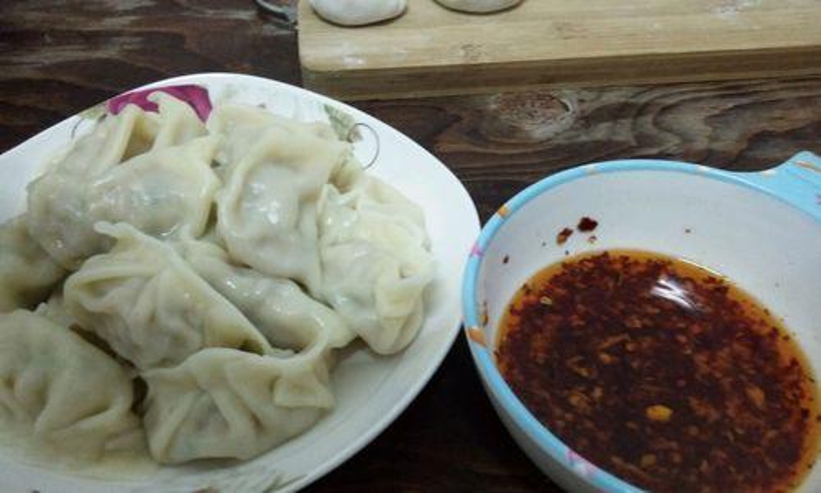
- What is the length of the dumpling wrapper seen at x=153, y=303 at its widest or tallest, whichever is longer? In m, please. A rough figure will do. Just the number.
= 0.07
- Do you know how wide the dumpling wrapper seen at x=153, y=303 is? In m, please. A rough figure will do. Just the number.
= 0.04
